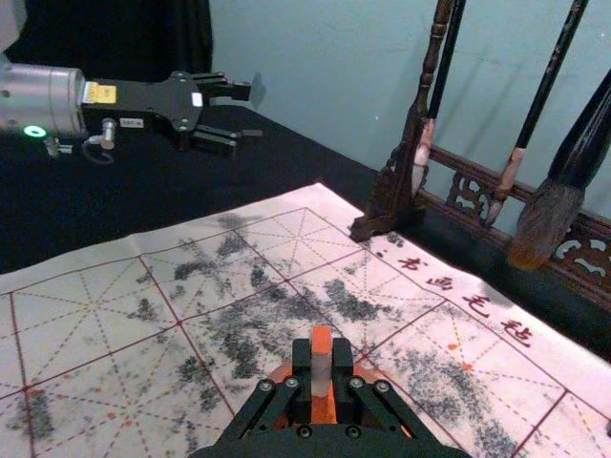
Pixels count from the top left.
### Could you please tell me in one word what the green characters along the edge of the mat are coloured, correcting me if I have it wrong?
Red

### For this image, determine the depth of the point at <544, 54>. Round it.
36 cm

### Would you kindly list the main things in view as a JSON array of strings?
["robot arm with a gripper", "black gripper jaws", "orange and white block", "calligraphy mat", "hanging brushes", "carved wooden stand", "dark cloth", "wall"]

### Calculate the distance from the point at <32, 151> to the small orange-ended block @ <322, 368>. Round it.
58 cm

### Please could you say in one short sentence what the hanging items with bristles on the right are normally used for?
They are normally used for writing calligraphy or painting with ink.

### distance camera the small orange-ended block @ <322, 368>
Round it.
15 cm

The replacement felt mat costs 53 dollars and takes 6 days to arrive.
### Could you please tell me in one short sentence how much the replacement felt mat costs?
The replacement felt mat costs 53 dollars.

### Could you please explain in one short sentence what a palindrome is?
A palindrome is a word or phrase that reads the same forwards and backwards.

